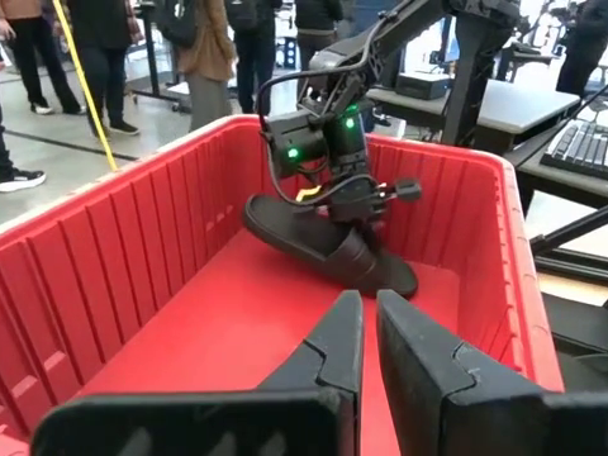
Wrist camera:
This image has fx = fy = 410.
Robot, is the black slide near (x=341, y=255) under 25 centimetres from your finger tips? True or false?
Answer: false
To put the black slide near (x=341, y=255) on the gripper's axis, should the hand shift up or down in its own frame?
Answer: down
